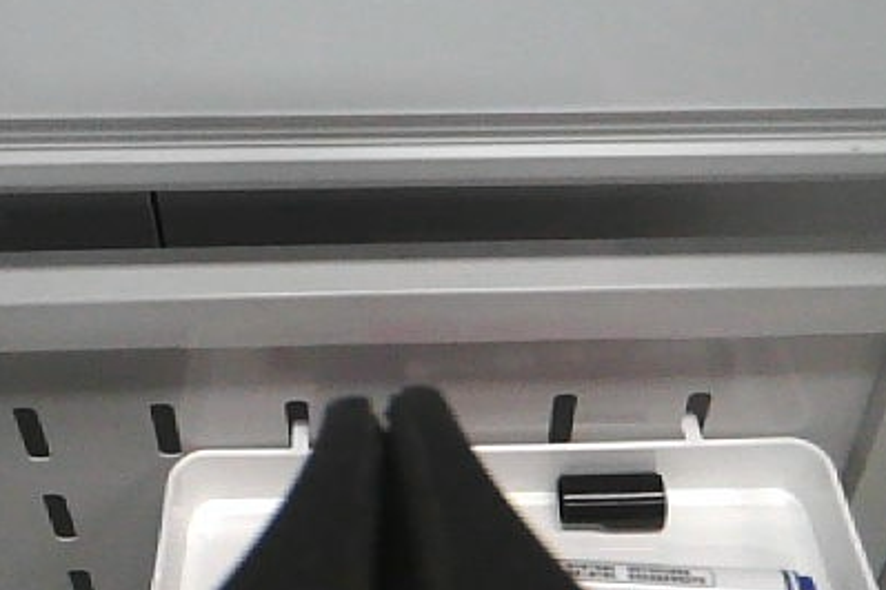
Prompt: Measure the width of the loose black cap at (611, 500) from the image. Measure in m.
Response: 0.017 meters

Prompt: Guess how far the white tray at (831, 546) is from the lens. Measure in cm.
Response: 30.9 centimeters

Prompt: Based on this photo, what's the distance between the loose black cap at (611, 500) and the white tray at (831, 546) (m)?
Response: 0.061 meters

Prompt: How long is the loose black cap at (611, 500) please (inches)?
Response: 1.2 inches

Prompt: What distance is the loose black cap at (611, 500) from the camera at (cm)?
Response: 32.5 centimeters

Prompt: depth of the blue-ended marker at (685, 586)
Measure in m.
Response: 0.303 meters

